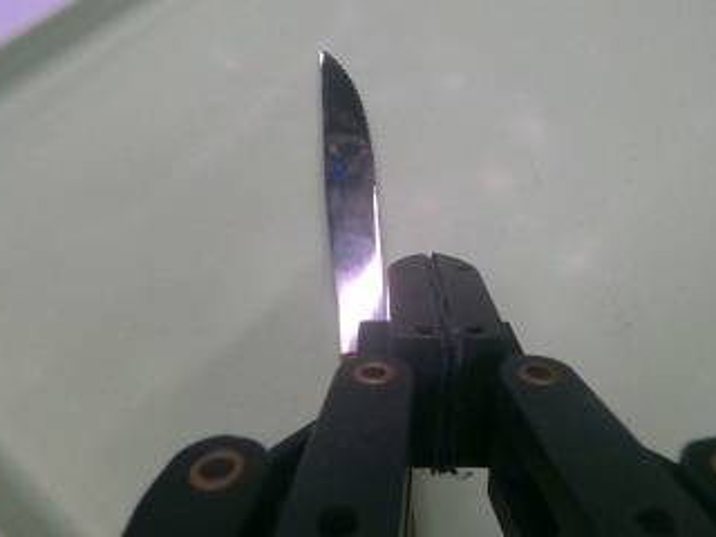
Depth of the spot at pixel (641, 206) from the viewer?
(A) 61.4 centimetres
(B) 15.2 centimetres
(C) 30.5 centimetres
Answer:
(B)
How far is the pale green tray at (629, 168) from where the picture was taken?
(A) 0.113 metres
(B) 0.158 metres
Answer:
(B)
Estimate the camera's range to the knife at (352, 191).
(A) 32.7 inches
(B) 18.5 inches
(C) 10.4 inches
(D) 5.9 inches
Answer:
(D)
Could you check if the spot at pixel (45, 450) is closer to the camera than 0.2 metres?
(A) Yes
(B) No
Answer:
(A)
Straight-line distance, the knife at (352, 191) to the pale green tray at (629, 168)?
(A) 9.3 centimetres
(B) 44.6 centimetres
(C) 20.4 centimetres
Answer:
(A)
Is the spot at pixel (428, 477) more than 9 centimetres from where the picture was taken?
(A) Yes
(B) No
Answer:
(A)
